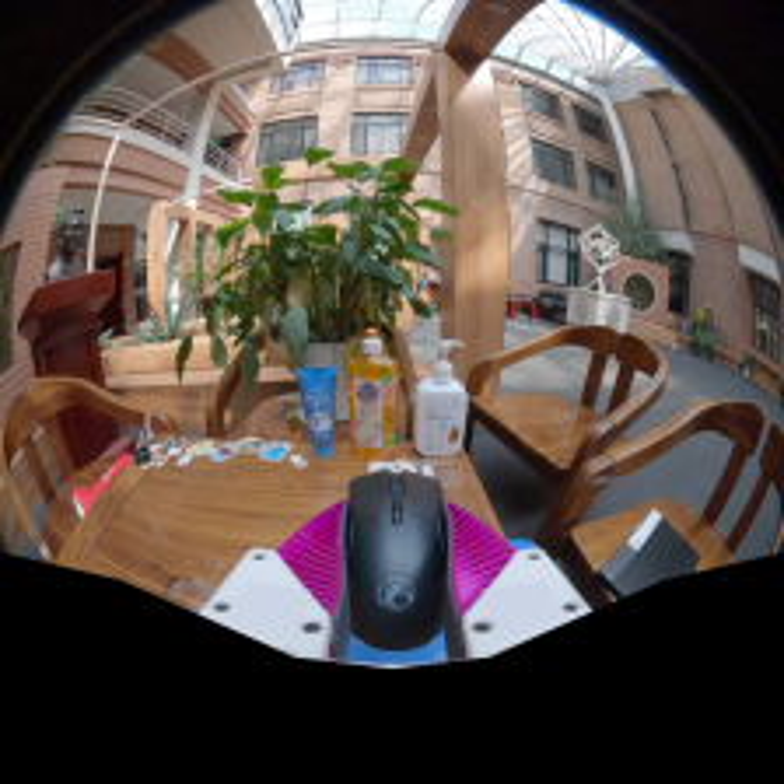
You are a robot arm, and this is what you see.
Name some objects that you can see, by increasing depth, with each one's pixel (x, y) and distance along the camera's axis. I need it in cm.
1. orange liquid bottle: [372, 383]; 47.0 cm
2. blue tube: [316, 383]; 48.5 cm
3. white pump bottle: [439, 418]; 50.0 cm
4. sticker: [222, 453]; 51.7 cm
5. sticker: [278, 449]; 54.5 cm
6. sticker: [250, 446]; 54.7 cm
7. wooden chair: [554, 439]; 87.8 cm
8. green potted plant: [330, 278]; 87.9 cm
9. wooden chair: [278, 379]; 145.6 cm

